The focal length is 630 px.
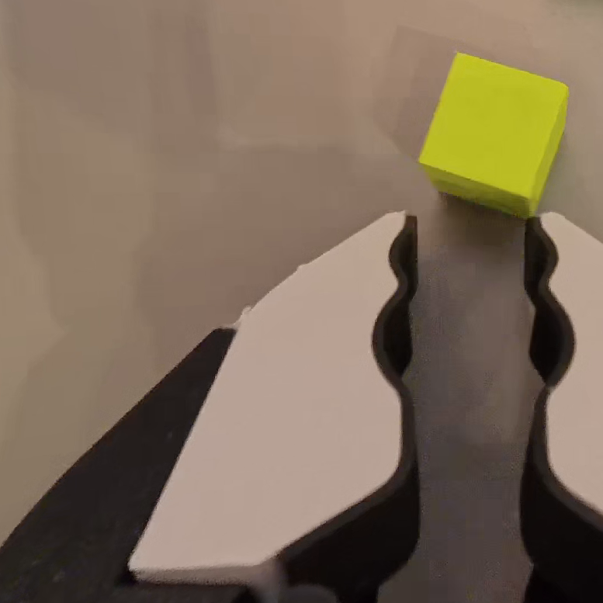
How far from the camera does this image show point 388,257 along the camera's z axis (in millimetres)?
109

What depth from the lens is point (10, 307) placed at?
19.2 cm

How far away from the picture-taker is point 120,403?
7.04 inches

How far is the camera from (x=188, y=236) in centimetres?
17.6

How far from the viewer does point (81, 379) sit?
0.601 feet

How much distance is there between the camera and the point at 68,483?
0.265 ft

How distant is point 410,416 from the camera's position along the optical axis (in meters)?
0.079
